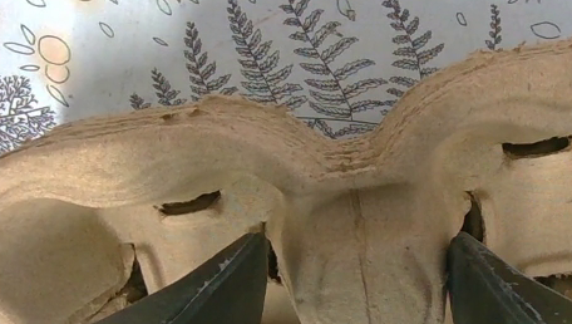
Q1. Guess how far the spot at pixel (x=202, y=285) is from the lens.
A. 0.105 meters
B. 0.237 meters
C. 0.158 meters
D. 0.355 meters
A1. A

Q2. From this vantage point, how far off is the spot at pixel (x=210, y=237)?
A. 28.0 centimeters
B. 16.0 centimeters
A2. B

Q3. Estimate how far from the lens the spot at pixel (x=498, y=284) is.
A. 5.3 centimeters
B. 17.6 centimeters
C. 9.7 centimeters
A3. C

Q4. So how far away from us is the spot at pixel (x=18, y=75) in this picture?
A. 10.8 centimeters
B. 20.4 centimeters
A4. B

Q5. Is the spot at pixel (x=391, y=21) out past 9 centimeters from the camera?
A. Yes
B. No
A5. A

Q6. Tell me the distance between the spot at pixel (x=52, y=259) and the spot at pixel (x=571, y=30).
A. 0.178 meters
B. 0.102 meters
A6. A

